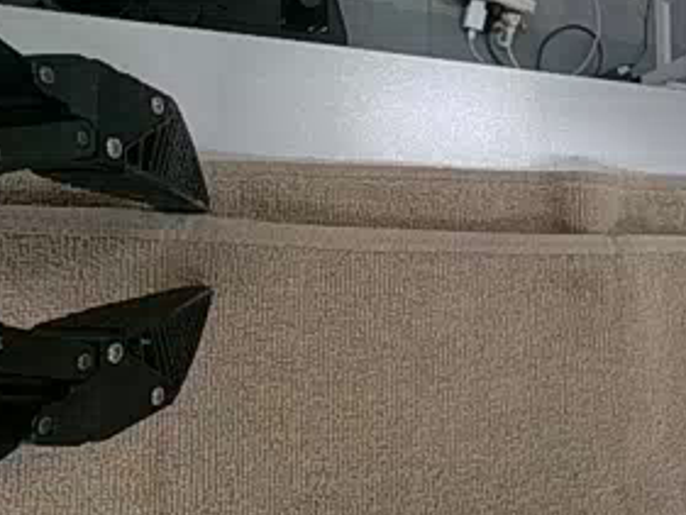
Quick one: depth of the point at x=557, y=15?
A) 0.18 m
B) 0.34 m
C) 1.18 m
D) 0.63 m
C
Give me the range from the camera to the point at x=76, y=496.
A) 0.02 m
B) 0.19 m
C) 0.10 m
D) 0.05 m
B
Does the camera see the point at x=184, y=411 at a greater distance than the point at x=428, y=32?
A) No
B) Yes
A
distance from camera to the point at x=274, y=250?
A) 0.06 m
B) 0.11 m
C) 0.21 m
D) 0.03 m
C
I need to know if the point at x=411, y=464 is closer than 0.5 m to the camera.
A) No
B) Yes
B
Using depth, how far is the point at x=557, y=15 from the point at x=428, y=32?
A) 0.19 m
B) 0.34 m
B
